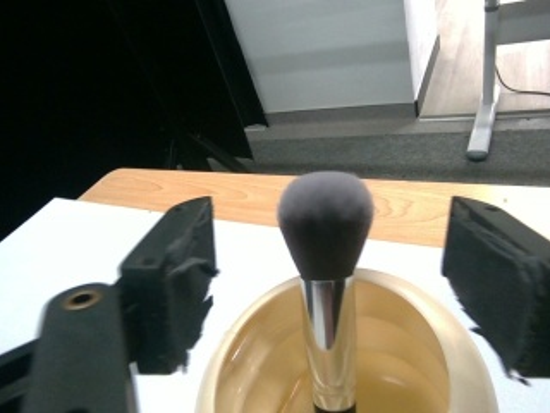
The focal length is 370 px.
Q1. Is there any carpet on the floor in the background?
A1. Yes, grey carpet.

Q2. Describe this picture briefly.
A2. A makeup brush with dark bristles stands upright in a yellowish, round container on a white surface, with black gripper fingers on either side.

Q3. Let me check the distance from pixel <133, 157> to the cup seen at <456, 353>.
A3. 139.7 cm

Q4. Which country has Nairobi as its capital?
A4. Nairobi is the capital of Kenya.

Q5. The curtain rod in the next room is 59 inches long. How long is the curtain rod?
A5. The curtain rod is 59 inches long.

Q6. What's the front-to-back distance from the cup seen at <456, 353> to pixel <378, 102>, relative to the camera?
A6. 154.9 cm

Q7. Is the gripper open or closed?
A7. The gripper is open.

